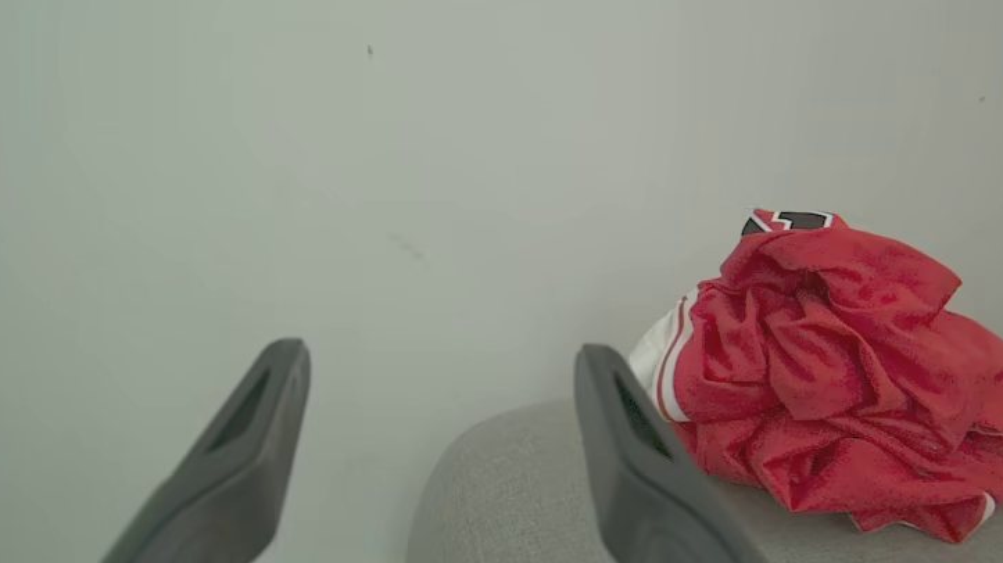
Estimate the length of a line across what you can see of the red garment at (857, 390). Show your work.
Physical size ≈ 13.9 cm
Edge pixels: (810, 511), (912, 249)
Size in pixels = √((912 - 810)² + (511 - 249)²) = 281 px
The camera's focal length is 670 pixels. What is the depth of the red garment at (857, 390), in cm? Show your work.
Distance from the camera = focal length · physical size / size in pixels = 670 · 13.9 / 281 = 33.1 cm
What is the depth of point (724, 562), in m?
0.069
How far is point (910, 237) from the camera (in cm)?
63.7
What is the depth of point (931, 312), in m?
0.320
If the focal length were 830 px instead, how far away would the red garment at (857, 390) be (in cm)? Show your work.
Distance from the camera = focal length · physical size / size in pixels = 830 · 13.9 / 281 = 41.1 cm
